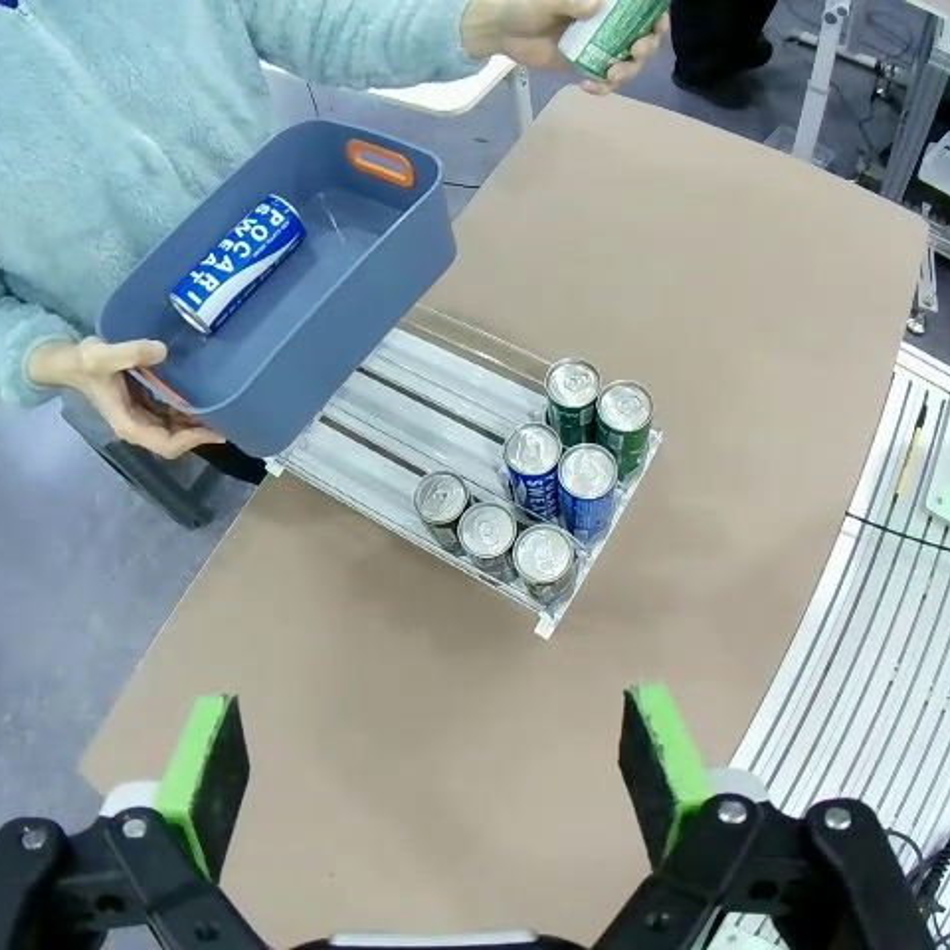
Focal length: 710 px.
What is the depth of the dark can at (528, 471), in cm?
62.3
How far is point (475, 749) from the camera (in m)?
0.67
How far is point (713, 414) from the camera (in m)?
0.75
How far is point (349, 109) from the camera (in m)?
2.37
